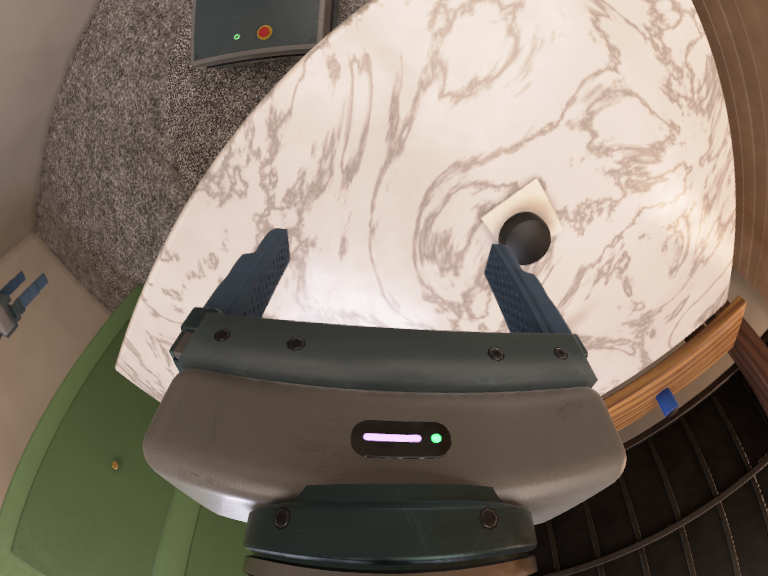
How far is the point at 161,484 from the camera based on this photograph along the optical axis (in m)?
0.950

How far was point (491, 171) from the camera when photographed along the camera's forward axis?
1.297 feet

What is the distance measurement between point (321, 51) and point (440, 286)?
1.347ft

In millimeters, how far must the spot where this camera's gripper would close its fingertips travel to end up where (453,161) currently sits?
291

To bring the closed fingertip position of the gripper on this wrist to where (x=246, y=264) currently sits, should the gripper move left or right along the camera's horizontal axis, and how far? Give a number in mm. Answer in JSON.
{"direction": "left", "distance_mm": 63}

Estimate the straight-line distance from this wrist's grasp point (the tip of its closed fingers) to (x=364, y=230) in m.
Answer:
0.302

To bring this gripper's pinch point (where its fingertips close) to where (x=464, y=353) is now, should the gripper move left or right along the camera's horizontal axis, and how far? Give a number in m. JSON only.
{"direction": "right", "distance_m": 0.017}

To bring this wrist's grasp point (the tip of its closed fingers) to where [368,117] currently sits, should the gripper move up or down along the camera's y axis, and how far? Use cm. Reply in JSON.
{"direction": "up", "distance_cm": 20.4}

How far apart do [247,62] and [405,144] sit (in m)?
0.857

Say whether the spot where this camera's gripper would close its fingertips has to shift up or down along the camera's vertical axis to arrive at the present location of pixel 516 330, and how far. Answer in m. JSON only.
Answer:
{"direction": "down", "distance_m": 0.039}

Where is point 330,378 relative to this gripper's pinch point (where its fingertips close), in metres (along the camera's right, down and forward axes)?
(-0.015, 0.040, -0.099)

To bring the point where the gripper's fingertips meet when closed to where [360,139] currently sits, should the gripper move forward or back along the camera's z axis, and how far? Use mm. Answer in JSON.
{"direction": "forward", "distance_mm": 211}

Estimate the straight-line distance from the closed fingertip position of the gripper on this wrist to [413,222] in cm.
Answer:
29.8

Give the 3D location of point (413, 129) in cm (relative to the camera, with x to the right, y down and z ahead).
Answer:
(3.9, -21.1, 36.5)

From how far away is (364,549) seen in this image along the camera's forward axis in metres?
0.030

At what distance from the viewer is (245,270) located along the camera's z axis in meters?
0.118

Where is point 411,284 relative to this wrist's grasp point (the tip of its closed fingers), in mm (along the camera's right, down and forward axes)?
(44, 14, 351)

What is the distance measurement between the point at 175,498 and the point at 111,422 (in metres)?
0.477

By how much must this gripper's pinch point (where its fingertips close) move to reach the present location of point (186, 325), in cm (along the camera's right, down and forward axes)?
(-6.8, 3.3, -7.8)

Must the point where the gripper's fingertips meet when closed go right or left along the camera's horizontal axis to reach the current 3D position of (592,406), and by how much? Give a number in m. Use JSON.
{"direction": "right", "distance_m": 0.048}
